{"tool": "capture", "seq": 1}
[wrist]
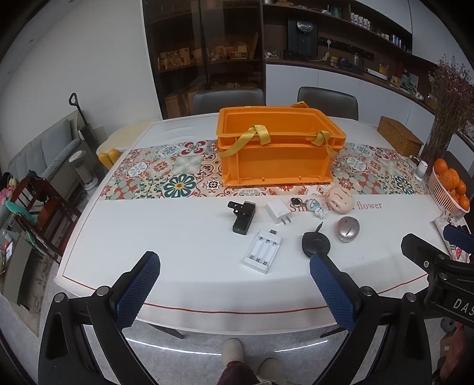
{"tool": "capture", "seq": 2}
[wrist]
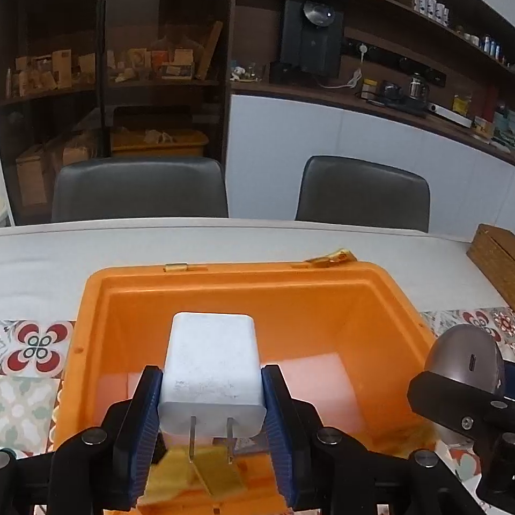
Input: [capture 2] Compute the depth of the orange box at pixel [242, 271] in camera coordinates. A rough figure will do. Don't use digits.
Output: thirty centimetres
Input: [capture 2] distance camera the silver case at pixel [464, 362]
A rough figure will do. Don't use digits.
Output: eleven centimetres
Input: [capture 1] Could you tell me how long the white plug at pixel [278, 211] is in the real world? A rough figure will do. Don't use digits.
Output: six centimetres
